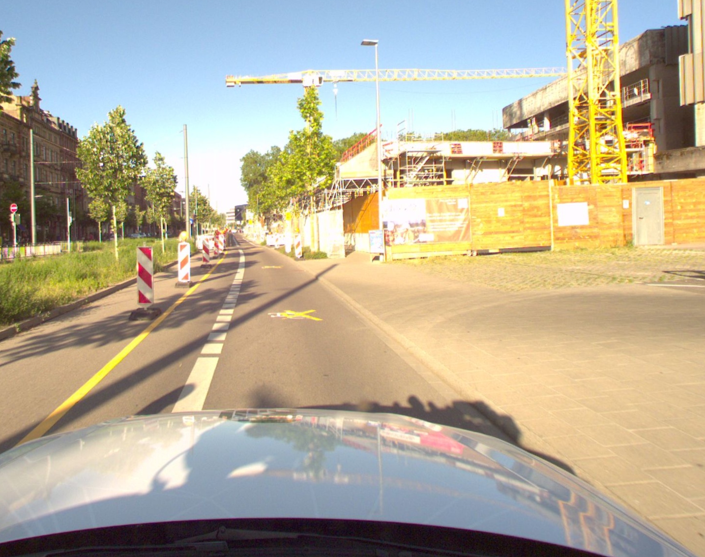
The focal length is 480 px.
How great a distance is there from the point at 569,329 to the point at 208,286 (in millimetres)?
8595

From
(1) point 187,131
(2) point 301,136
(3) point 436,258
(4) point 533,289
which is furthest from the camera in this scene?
(1) point 187,131

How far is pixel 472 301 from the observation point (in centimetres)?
926

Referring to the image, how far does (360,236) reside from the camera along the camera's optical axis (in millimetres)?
27584

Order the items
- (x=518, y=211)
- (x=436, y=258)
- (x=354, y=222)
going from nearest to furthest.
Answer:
(x=436, y=258)
(x=518, y=211)
(x=354, y=222)

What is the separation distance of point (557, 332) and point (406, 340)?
1.80 meters

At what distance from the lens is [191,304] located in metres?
9.31

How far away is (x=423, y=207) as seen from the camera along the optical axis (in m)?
19.1

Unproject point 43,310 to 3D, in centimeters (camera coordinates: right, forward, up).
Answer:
(-535, 744, -61)

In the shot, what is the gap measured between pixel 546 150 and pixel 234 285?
34728 mm

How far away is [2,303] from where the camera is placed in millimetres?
6532

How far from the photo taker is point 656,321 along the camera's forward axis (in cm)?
710

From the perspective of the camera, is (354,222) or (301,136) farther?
(354,222)

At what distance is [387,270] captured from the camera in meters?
15.7

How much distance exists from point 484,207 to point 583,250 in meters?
3.60

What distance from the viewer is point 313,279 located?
14.5m

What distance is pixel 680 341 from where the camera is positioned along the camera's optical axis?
6.07 meters

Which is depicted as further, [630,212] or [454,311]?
[630,212]

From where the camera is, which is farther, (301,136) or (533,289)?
(301,136)

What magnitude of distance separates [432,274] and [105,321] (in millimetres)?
9163

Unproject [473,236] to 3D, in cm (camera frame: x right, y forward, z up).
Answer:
(436, 1949, 165)

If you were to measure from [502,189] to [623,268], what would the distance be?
23.0ft

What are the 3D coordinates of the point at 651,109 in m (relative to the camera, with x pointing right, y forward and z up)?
(25.46, 47.18, 14.90)
